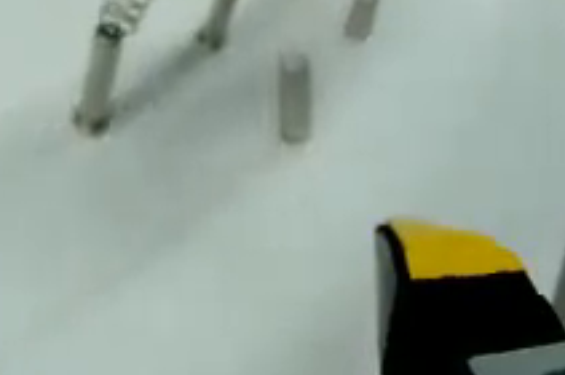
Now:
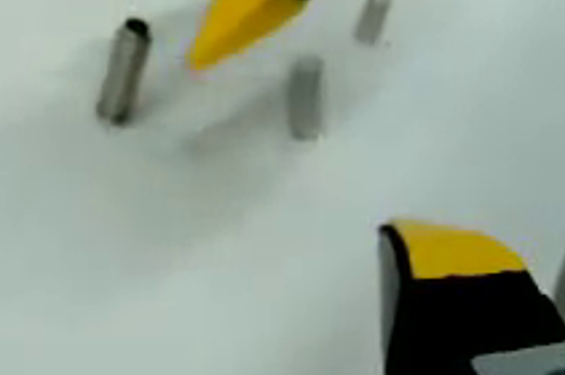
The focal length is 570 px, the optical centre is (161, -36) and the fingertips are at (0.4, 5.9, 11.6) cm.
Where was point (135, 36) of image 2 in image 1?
[108, 41]
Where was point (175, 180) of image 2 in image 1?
[161, 188]
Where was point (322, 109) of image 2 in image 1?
[312, 110]
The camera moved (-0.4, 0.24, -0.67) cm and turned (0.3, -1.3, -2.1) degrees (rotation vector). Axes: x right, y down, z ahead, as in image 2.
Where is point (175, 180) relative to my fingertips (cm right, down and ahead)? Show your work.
Same point in image 1: (161, 188)
Lens distortion: large, but it has little effect on this depth
Corrected for the turn = (161, 188) rotated by (-0.3, 1.3, 2.1) degrees = (166, 192)
Parallax in y = 192 - 180 = 12 px
Pixels from centre = 192 - (-36) = 228 px
Depth = (focal length * move down - pixels from centre * move ahead) / parallax = (570 * 0.24 - 228 * (-0.67)) / 12 = (136.8 - (-152.76)) / 12 = 289.56 / 12 = 24.1 cm
Right of the camera ~ 0.6 cm
Down from the camera ~ 9.7 cm
Offset = (right, down, depth) - fingertips = (0.6, 9.7, 24.1) - (0.4, 5.9, 11.6) = (0.2, 3.8, 12.5) cm
Between the fingers? no
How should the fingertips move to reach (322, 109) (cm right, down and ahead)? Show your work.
Same point in image 1: (312, 110)
Lens distortion: too large to triangulate
Depth by eye ~ 29.1 cm
Right of the camera ~ 8.7 cm
Down from the camera ~ 7.8 cm
Offset = (right, down, depth) - fingertips = (8.7, 7.8, 29.1) - (0.4, 5.9, 11.6) = (8.3, 1.9, 17.5) cm
Between the fingers? no
